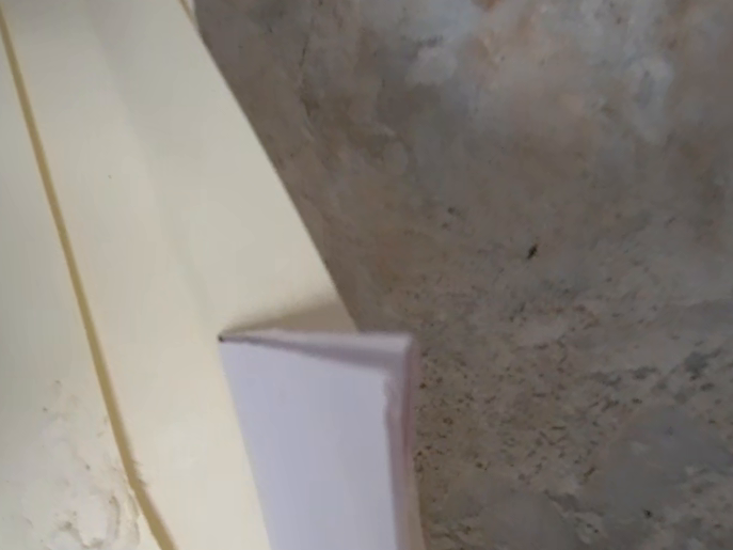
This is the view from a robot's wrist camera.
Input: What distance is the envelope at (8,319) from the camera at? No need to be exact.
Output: Roughly 0.15 m from the viewpoint.
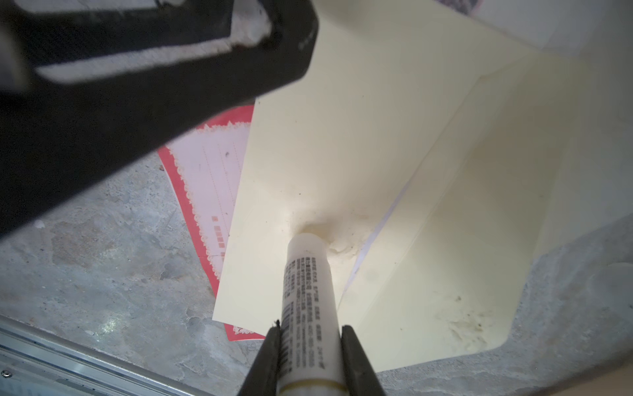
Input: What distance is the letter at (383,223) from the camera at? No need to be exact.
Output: Roughly 0.14 m from the viewpoint.
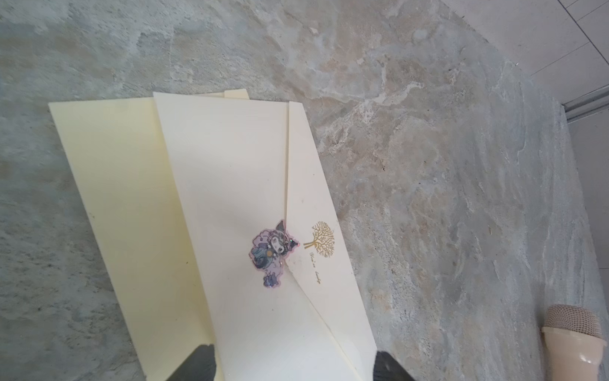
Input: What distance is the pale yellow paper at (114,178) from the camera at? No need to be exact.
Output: Roughly 0.13 m from the viewpoint.
